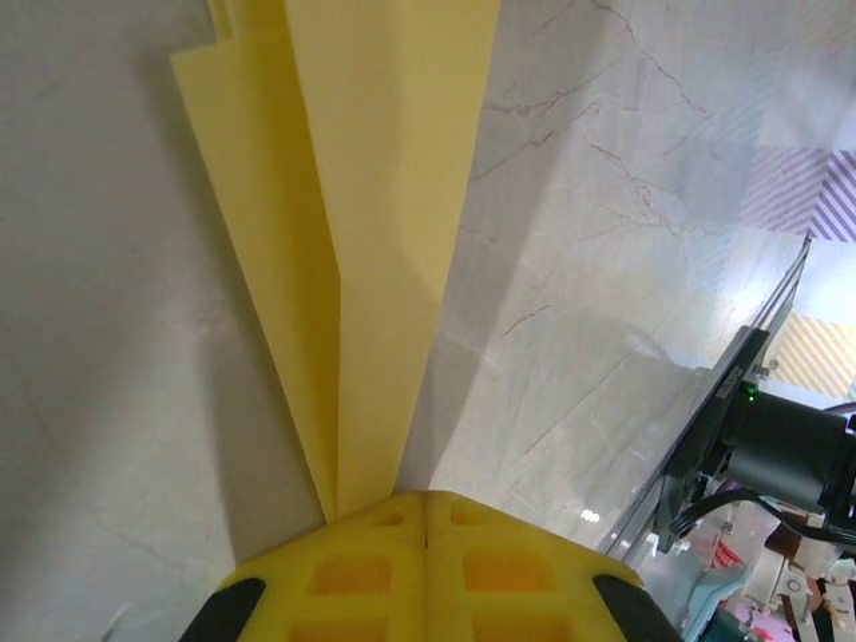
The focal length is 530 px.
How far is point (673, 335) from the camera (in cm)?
20.6
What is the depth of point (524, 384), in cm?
11.6
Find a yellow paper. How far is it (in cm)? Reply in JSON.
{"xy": [238, 83], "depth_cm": 4.7}
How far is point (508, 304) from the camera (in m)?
0.101
